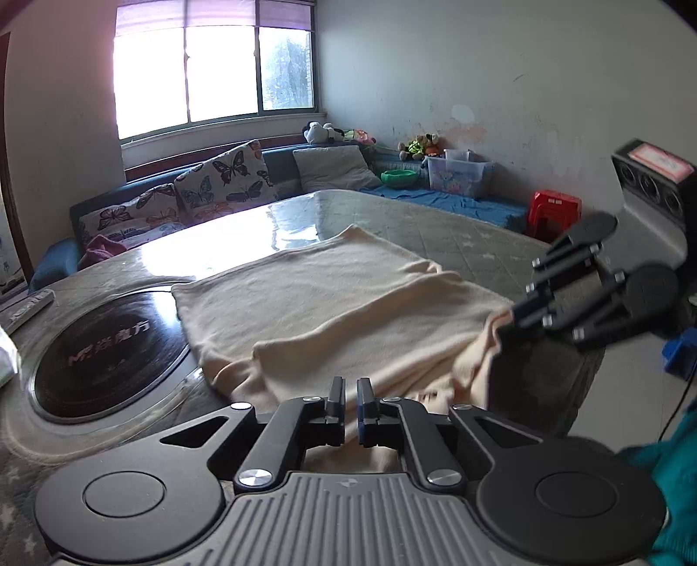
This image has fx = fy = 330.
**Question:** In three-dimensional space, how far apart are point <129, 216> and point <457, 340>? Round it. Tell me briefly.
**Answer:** The distance separating point <129, 216> and point <457, 340> is roughly 184 cm.

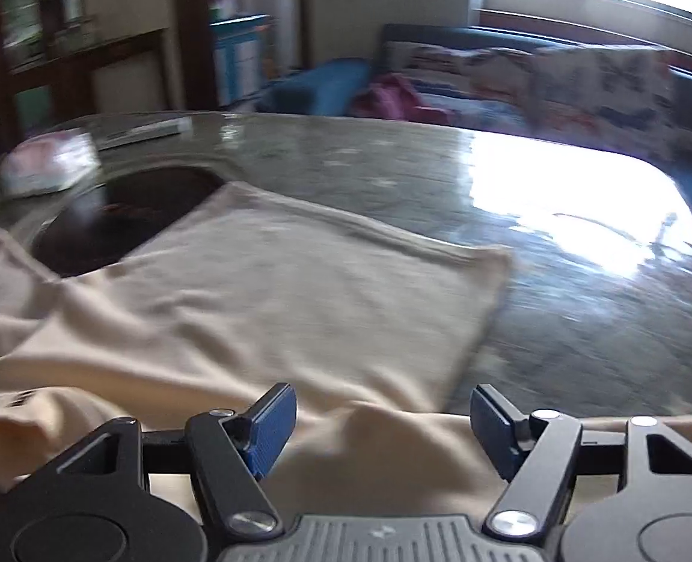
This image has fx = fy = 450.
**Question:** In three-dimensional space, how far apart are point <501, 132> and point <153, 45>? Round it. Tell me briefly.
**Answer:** The distance separating point <501, 132> and point <153, 45> is roughly 202 cm.

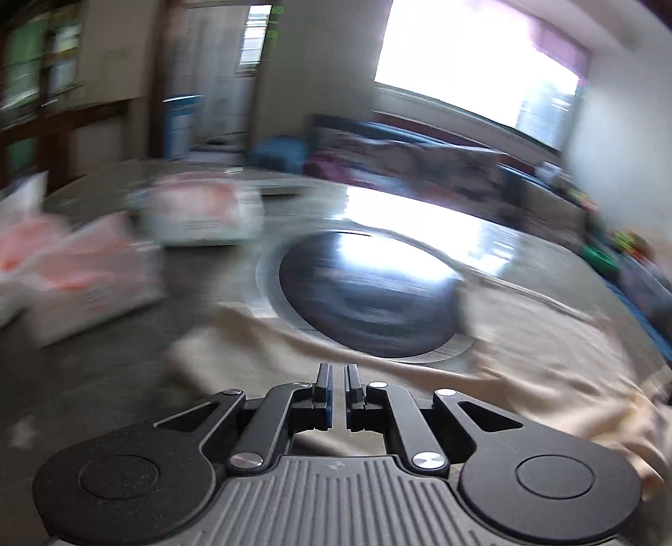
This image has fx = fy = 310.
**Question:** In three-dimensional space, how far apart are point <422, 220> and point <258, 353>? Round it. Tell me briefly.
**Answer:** The distance separating point <422, 220> and point <258, 353> is roughly 42 cm.

